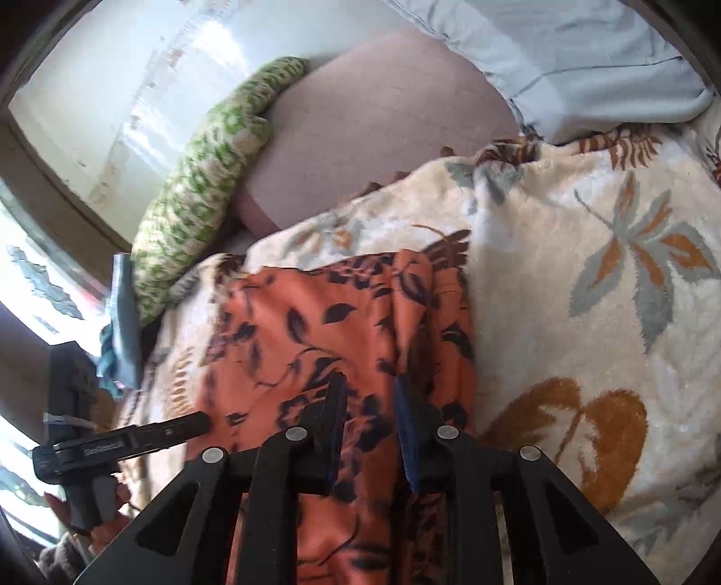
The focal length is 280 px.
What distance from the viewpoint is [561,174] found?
199 millimetres

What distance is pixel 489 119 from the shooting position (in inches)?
10.76

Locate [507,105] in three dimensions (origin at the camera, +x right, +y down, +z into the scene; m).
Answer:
(0.181, -0.258, 0.251)

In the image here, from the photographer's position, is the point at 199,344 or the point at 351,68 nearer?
the point at 351,68

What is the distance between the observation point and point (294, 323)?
199 millimetres

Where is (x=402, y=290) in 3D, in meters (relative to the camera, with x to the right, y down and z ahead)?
(0.022, -0.010, 0.167)

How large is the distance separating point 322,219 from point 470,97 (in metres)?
0.275

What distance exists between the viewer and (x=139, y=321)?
530 mm

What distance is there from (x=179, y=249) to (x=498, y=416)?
0.581 meters

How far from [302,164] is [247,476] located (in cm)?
44.2

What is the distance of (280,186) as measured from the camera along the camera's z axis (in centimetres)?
43.3

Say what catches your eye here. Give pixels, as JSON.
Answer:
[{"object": "window", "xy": [27, 288]}]

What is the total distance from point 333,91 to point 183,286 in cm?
48.7

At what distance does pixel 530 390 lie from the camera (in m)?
0.150

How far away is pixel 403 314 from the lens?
16.0cm

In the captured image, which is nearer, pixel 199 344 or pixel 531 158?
pixel 531 158

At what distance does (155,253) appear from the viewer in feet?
1.531

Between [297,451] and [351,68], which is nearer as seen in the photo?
[297,451]
